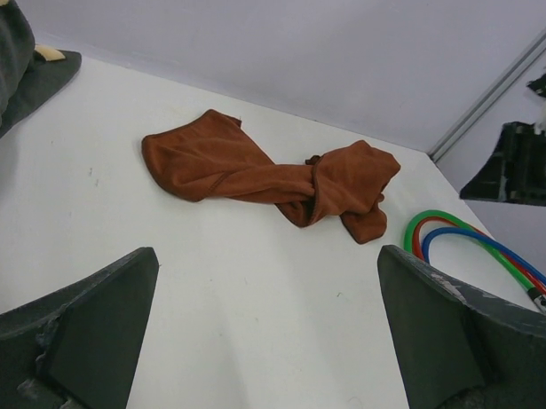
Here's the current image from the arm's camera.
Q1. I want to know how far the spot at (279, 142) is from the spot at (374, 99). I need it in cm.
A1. Around 29.9 centimeters.

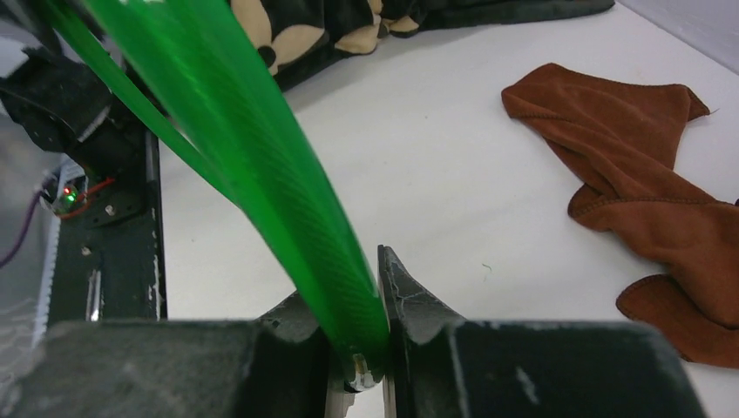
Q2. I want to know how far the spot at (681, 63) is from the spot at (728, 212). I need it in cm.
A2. Around 25.7 centimeters.

